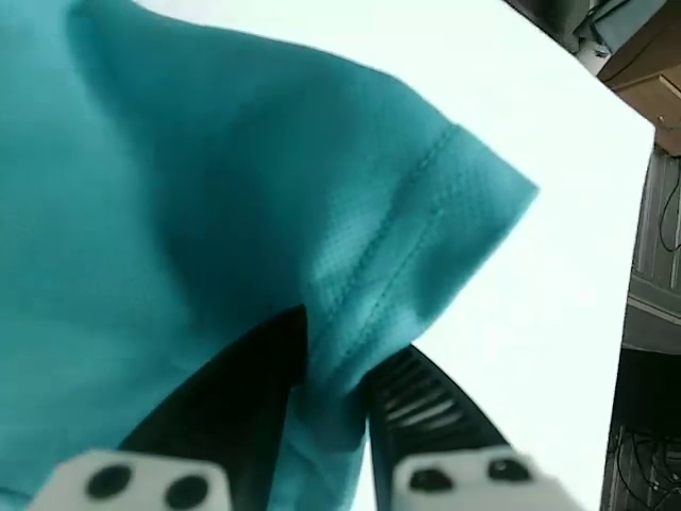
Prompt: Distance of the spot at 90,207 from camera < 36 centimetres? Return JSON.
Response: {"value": true}

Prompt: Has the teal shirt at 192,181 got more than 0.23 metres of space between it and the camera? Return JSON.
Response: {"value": false}

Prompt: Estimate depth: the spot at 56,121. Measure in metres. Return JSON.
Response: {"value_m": 0.151}

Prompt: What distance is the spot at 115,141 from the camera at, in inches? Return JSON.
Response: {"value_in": 6.2}

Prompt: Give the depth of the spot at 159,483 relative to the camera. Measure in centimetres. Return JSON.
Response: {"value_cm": 7.3}

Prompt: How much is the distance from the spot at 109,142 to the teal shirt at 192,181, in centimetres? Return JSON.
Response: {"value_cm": 2.8}

